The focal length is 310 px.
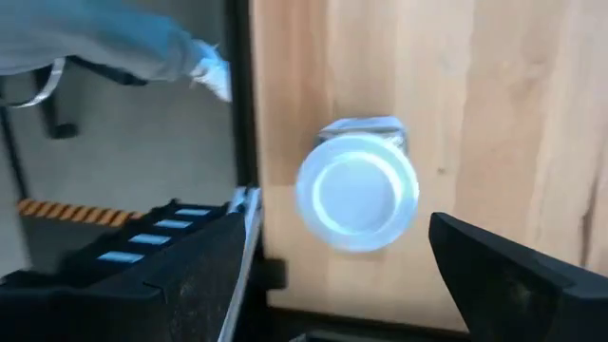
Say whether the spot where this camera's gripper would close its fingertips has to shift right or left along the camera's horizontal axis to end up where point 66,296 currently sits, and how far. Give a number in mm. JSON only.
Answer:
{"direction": "left", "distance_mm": 41}

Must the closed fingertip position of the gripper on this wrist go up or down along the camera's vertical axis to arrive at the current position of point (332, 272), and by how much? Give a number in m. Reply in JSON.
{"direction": "down", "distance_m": 0.062}

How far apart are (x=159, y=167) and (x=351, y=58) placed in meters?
1.066

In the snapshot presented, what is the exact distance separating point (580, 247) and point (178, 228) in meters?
0.397

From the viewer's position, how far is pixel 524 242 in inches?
8.12

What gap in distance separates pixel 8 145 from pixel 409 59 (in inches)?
64.84

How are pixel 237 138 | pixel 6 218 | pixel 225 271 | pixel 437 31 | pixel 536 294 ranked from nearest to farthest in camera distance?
1. pixel 536 294
2. pixel 225 271
3. pixel 437 31
4. pixel 237 138
5. pixel 6 218

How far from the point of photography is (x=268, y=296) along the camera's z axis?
26.5 centimetres

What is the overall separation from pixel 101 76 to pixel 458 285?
1.283 metres

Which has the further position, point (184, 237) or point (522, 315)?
point (184, 237)

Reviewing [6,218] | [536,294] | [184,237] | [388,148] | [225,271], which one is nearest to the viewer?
[536,294]

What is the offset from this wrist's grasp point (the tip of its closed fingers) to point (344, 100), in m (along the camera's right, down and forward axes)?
(0.013, -0.067, 0.100)

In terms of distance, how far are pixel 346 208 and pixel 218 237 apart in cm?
4.8

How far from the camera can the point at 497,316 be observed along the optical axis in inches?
2.89

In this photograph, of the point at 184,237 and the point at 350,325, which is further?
the point at 184,237

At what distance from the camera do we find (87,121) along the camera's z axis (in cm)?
111.3

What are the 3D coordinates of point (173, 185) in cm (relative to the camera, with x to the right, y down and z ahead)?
(-49.3, 5.1, 110.7)

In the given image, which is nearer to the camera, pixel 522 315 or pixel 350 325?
pixel 522 315

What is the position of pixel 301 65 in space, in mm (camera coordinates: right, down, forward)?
(-6, -72, 209)

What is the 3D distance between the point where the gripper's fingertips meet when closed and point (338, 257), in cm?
14.2

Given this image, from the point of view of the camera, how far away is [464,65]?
0.617ft

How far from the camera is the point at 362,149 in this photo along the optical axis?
0.109m

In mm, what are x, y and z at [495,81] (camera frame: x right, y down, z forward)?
(113, -55, 186)

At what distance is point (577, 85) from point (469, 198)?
0.088m

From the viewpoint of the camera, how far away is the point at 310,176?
114 millimetres

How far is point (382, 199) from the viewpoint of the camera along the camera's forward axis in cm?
10.9

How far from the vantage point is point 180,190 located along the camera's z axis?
1.106m
